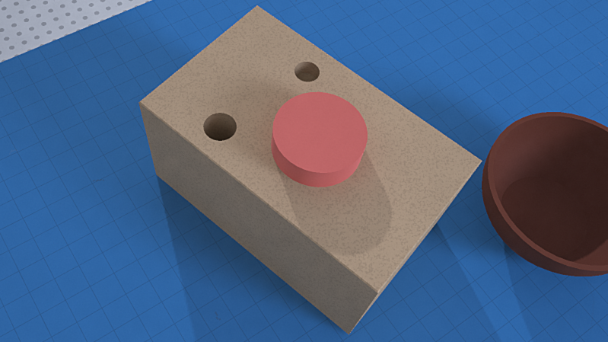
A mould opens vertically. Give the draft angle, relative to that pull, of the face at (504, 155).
Around 29°.
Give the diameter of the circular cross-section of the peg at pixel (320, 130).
Around 39mm.
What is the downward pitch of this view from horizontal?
Around 61°.
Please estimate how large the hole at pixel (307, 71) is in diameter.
Around 12mm.
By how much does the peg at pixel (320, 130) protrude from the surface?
Around 12mm.
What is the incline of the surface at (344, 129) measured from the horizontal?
Around 0°.
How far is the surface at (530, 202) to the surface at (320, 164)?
Around 145mm.
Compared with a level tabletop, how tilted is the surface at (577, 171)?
Around 49°.
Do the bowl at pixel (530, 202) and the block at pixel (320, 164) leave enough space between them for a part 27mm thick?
No.
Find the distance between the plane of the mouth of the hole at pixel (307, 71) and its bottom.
Around 8mm.
